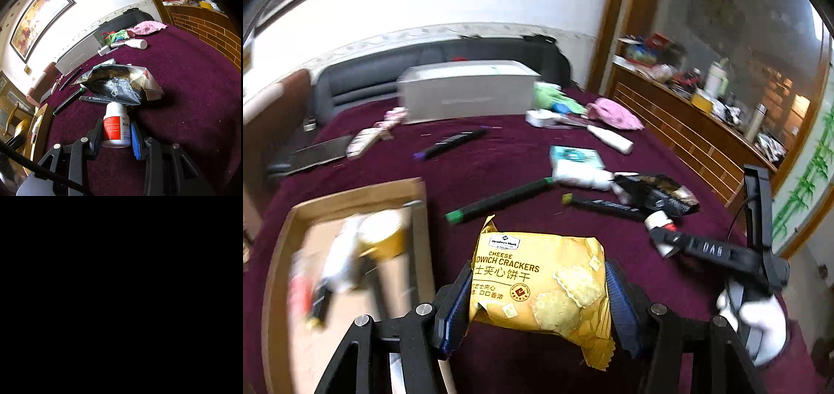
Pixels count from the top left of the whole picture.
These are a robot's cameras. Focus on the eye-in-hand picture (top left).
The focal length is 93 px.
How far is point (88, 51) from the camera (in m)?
0.382
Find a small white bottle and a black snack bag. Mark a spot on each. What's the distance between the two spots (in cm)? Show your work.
Small white bottle: at (116, 128), depth ≈ 9.4 cm
Black snack bag: at (114, 84), depth ≈ 10.3 cm
Offset across the image ≈ 4.7 cm
Depth offset = 10.3 − 9.4 = 0.9 cm
Distance = √(offset across the image² + depth offset²) = √(4.7² + 0.9²) = 4.8 cm
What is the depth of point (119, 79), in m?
0.098
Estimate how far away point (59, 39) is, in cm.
123.0
